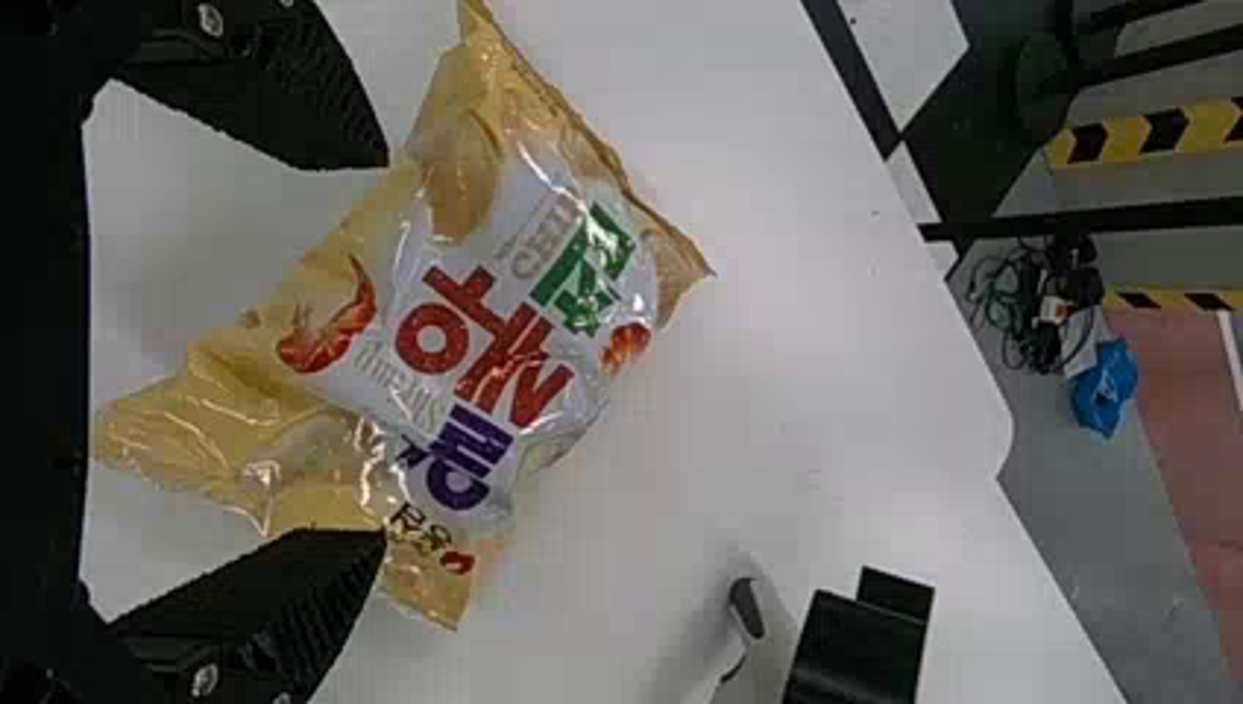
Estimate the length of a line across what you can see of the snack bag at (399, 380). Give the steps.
True span ≈ 22.6 cm
Opposite edges: (266, 533), (606, 145)
Span in the image = √((606 - 266)² + (533 - 145)²) = 516 px
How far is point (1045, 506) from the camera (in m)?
2.270
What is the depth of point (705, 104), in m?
0.408
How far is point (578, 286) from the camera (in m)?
0.276
